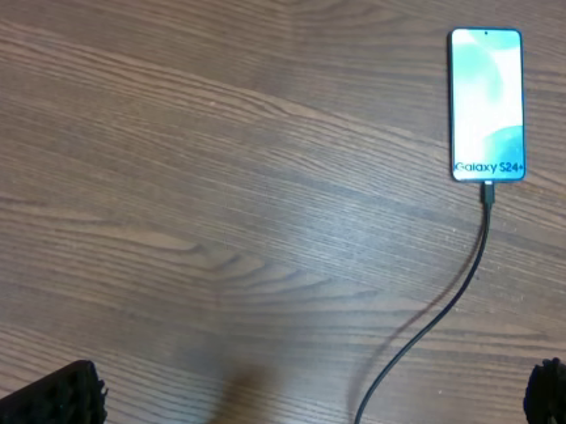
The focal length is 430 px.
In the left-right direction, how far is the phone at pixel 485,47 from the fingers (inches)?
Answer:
I'd say 7.1 in right.
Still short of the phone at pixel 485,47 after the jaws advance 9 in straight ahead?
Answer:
Yes.
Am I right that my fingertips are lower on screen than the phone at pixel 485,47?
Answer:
Yes.
